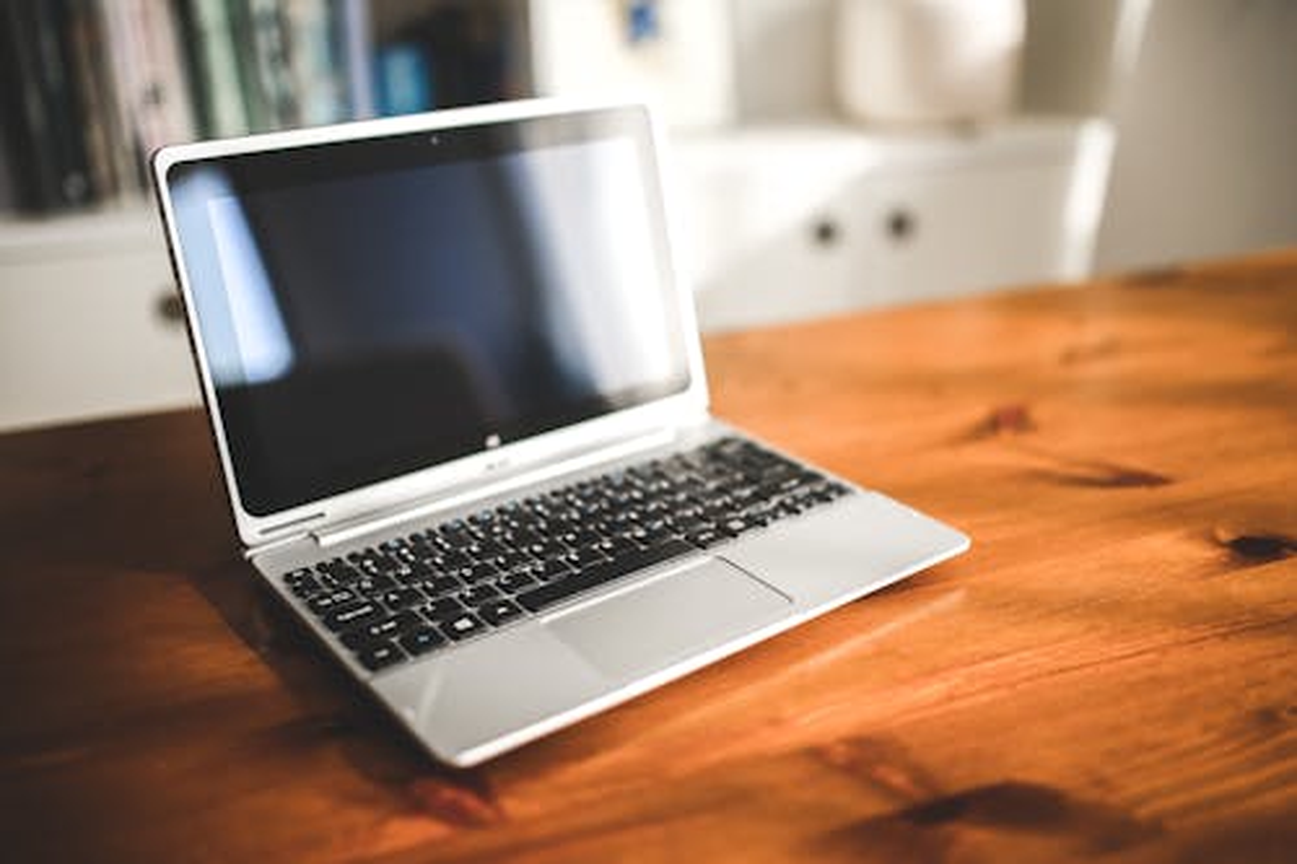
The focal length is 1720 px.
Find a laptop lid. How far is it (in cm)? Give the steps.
Location: (424, 304)
Opposite edges: (195, 341), (673, 268)
Size in pixels = sqrt((673 - 195)^2 + (341 - 268)^2) = 484 px
Physical size ≈ 22.7 cm
Distance from the camera = focal length * physical size / size in pixels = 1720 * 22.7 / 484 = 80.7 cm
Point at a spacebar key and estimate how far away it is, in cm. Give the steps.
Location: (603, 574)
Opposite edges: (520, 603), (688, 543)
Size in pixels = sqrt((688 - 520)^2 + (603 - 543)^2) = 178 px
Physical size ≈ 7.5 cm
Distance from the camera = focal length * physical size / size in pixels = 1720 * 7.5 / 178 = 72.5 cm
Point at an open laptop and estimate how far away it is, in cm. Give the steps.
Location: (496, 421)
Opposite edges: (169, 149), (737, 647)
Size in pixels = sqrt((737 - 169)^2 + (647 - 149)^2) = 755 px
Physical size ≈ 34.4 cm
Distance from the camera = focal length * physical size / size in pixels = 1720 * 34.4 / 755 = 78.4 cm
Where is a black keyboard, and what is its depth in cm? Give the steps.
Location: (548, 548)
Opposite edges: (320, 616), (844, 486)
Size in pixels = sqrt((844 - 320)^2 + (616 - 486)^2) = 540 px
Physical size ≈ 23.5 cm
Distance from the camera = focal length * physical size / size in pixels = 1720 * 23.5 / 540 = 74.9 cm
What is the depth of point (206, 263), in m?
0.752
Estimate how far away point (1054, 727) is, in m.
0.658
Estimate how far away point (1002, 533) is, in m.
0.791
